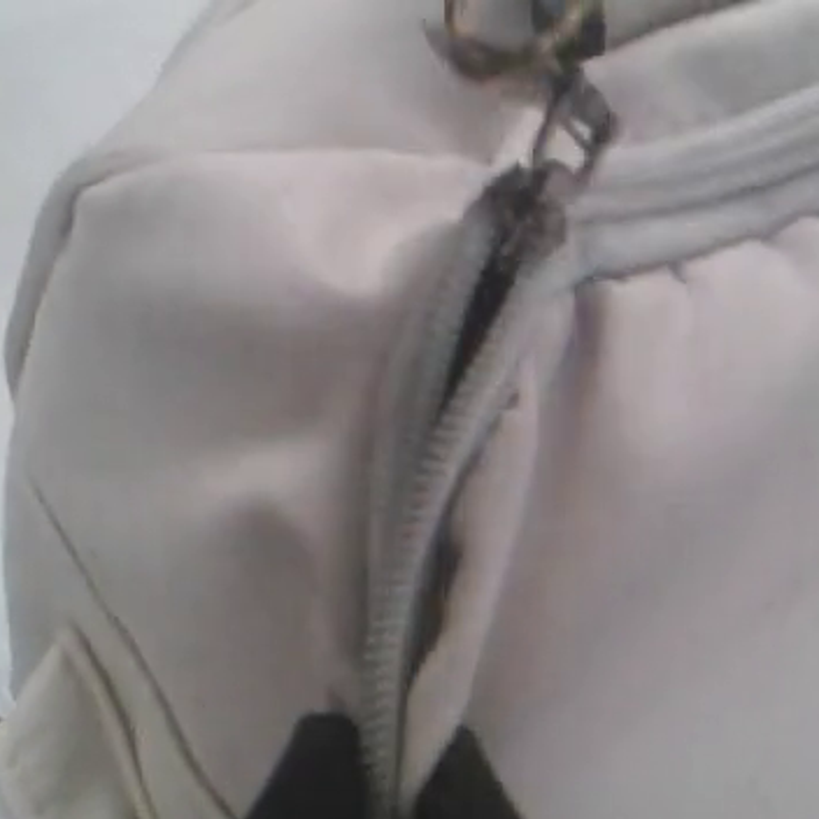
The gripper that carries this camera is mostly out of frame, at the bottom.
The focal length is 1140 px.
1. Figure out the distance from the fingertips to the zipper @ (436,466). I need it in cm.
approx 3.7 cm
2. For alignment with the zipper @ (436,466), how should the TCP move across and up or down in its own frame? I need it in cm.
right: 0.6 cm, then up: 3.6 cm
